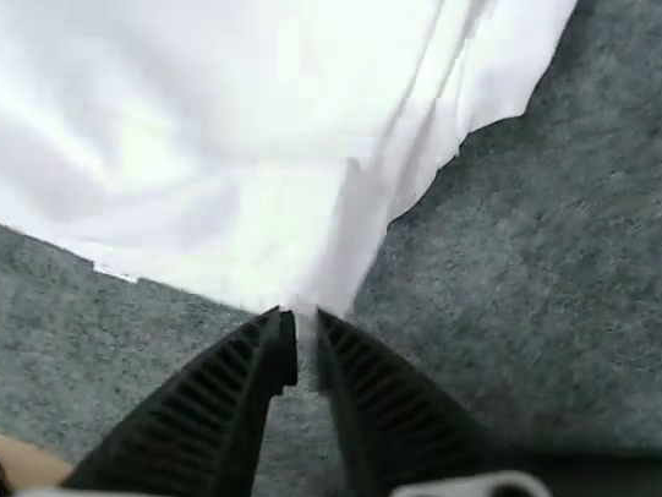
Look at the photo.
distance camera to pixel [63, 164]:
7.0 in
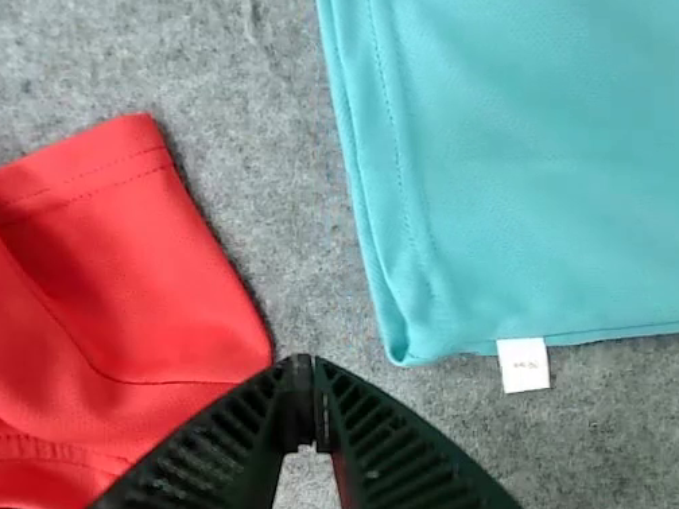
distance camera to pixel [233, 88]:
7.9 in
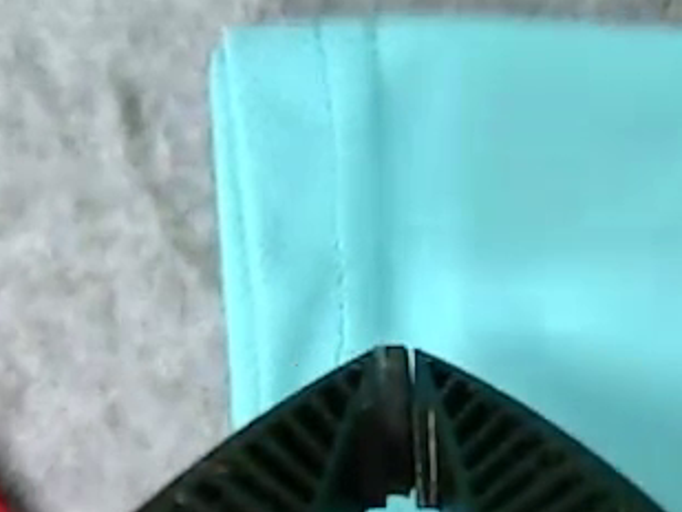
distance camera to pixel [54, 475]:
6.4 in
